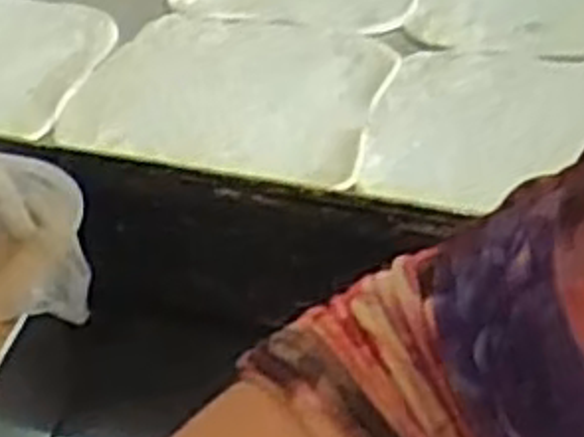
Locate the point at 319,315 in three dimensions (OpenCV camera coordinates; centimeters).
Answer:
(0.9, 3.2, 39.8)

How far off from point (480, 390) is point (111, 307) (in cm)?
45.7

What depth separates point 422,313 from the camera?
377 millimetres

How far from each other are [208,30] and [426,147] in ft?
0.675

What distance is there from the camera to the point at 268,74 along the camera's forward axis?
0.812m

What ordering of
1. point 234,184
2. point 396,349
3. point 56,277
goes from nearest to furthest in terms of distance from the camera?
1. point 396,349
2. point 56,277
3. point 234,184

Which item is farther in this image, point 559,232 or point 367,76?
point 367,76

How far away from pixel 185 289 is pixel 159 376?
0.084 m

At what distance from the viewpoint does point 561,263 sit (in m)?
0.331

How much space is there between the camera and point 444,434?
376 millimetres

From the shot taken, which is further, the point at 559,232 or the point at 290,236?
the point at 290,236

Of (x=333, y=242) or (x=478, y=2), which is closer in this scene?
(x=333, y=242)

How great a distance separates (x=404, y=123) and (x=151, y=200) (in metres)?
0.174

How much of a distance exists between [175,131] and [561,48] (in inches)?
10.74

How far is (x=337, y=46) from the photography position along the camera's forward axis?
841 millimetres

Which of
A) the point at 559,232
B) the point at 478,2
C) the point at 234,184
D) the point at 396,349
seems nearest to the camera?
the point at 559,232

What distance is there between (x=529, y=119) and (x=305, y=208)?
0.175 meters

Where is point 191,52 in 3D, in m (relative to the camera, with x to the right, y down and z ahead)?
(-0.072, -0.118, 0.841)

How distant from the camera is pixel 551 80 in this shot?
2.605ft

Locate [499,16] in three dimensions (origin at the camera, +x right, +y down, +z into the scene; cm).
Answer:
(14.7, -14.4, 85.8)

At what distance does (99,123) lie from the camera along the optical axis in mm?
763

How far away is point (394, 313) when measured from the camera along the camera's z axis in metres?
0.385

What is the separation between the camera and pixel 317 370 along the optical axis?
376mm
